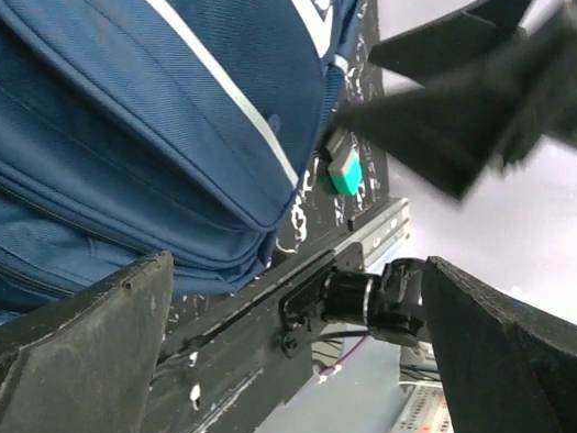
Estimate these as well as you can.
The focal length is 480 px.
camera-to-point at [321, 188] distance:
22.2 inches
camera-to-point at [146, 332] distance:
4.9 inches
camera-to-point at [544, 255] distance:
27.9 inches
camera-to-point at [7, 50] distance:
7.4 inches
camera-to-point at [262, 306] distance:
18.8 inches
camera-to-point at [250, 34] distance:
10.3 inches
